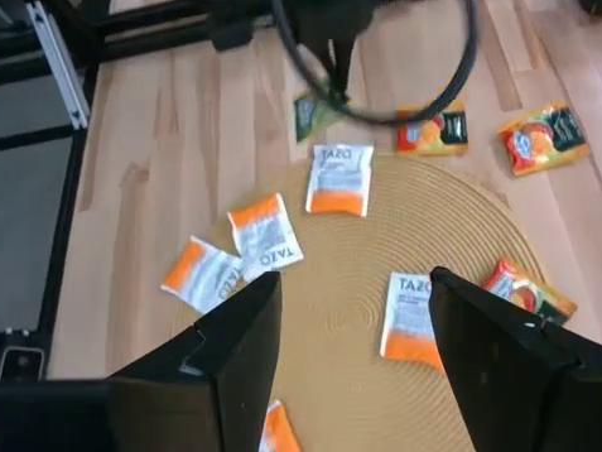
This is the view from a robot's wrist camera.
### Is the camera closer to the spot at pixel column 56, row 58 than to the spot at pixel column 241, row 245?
No.

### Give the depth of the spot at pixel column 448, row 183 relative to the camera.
41.7 centimeters.

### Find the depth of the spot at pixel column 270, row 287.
9.4 centimeters.

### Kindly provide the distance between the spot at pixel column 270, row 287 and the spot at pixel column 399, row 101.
42.4 centimeters.

